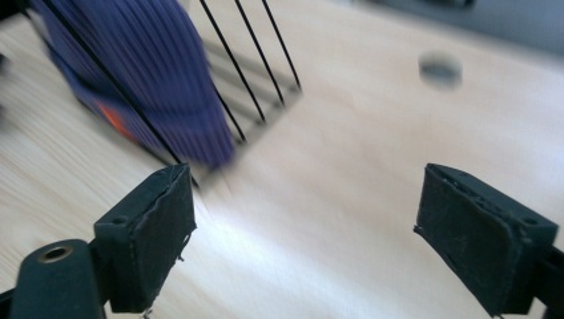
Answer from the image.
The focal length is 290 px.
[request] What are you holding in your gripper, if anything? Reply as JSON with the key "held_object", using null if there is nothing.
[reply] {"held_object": null}
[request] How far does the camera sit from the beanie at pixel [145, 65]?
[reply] 19.8 centimetres
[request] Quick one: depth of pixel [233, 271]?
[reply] 22.1 centimetres
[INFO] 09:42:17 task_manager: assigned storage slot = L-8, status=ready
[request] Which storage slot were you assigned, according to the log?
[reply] L-8
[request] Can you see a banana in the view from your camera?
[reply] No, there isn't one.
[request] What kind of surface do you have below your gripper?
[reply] A light wood-look tabletop
